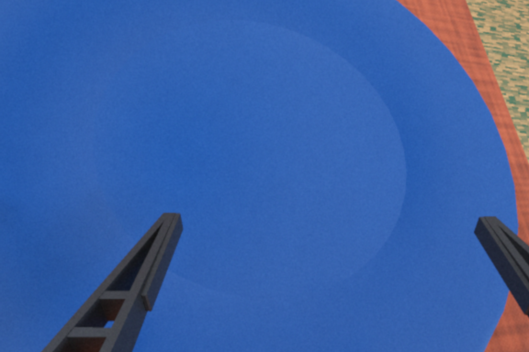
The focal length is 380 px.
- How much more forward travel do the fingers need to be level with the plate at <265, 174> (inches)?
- About 2.2 inches
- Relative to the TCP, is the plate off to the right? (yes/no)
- No
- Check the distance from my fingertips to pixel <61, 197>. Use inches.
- About 3.6 inches
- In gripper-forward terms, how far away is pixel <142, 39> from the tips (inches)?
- About 3.8 inches
